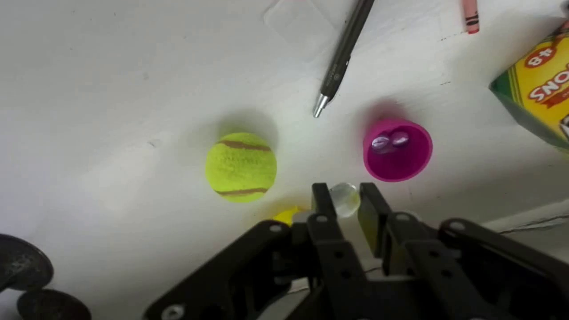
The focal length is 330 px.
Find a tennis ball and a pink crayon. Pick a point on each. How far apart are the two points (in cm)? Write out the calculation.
Tennis ball: at (242, 160), depth ~ 26.2 cm
Pink crayon: at (474, 29), depth ~ 25.8 cm
Gap across the image ~ 21.1 cm
Depth gap = 26.2 - 25.8 = 0.4 cm
Total distance = sqrt(gap across the image**2 + depth gap**2) = sqrt(21.1**2 + 0.4**2) = 21.1 cm
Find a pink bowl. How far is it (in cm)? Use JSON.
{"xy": [394, 167], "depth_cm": 30.3}
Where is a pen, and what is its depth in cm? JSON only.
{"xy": [338, 67], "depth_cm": 27.0}
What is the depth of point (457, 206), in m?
0.352
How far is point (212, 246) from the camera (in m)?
0.384
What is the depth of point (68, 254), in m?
0.392
